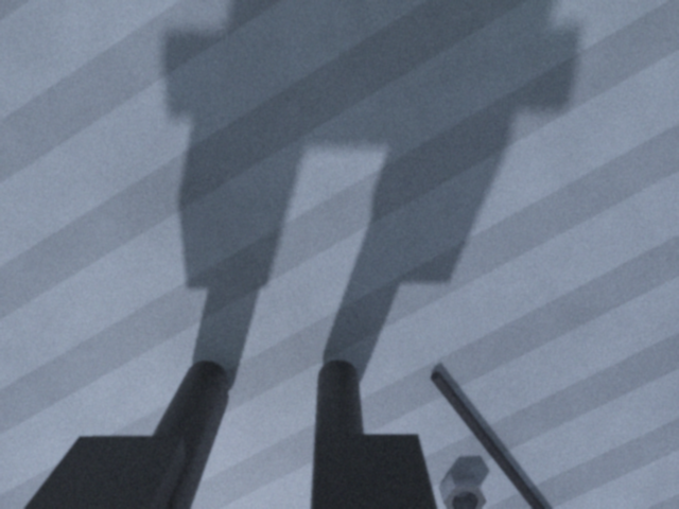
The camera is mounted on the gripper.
[request] Judging from the image, how far is the surface at x=672, y=479 from the nut near x=462, y=485? Round it.
[reply] 8 centimetres
[request] Judging from the image, how far is the surface at x=674, y=326 from the surface at x=599, y=466? Round it.
[reply] 5 centimetres
[request] Judging from the image, how far is the surface at x=413, y=135 from the surface at x=164, y=199? Round it.
[reply] 7 centimetres
